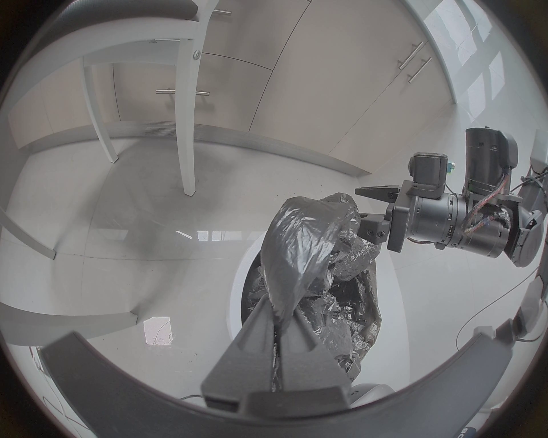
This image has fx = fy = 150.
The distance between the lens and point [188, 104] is 7.4 in.
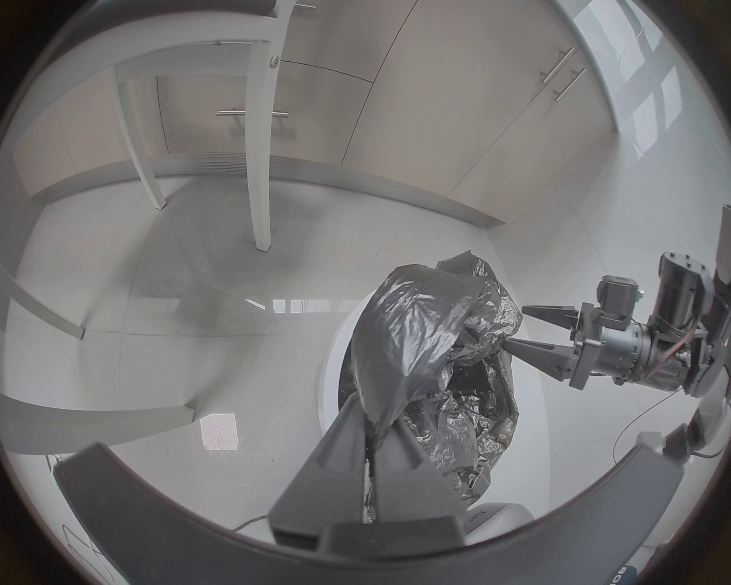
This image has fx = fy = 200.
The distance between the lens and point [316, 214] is 20.3 in.
